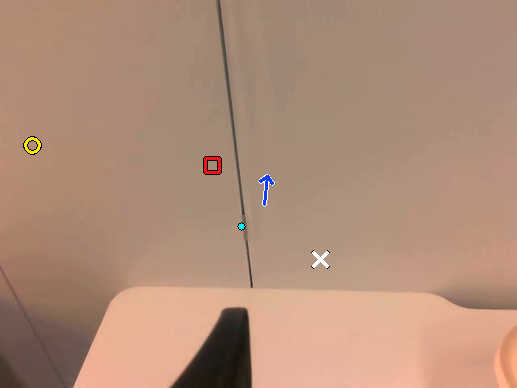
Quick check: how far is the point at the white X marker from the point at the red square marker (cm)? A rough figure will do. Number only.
22

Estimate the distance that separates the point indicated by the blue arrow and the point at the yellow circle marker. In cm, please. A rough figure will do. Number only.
30

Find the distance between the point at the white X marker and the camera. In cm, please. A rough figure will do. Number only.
72

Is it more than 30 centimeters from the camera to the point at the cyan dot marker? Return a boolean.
true

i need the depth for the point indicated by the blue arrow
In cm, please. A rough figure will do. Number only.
63

